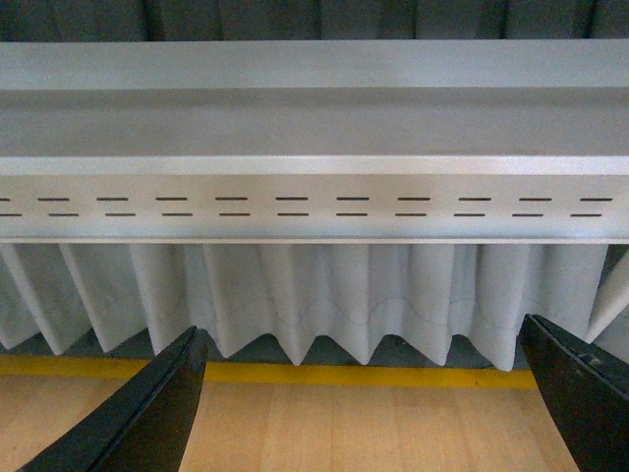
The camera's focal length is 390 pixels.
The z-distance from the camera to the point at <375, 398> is 0.752 m.
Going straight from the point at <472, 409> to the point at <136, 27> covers 0.842 m.
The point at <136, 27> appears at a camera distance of 0.544 m.
